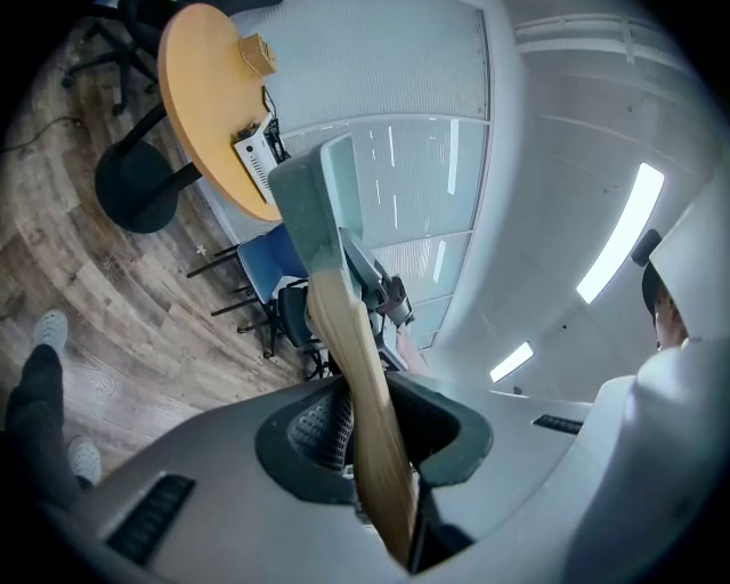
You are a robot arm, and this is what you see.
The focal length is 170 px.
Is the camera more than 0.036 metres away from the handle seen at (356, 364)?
Yes.
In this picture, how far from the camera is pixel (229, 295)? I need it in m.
1.11 metres.
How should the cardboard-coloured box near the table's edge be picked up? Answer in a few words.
Gently, by its sides.
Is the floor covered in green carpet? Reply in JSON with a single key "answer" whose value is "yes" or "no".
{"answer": "no"}
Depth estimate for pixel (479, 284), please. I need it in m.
2.26 metres.
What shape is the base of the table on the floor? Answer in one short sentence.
The table's base is a round, flat disc.
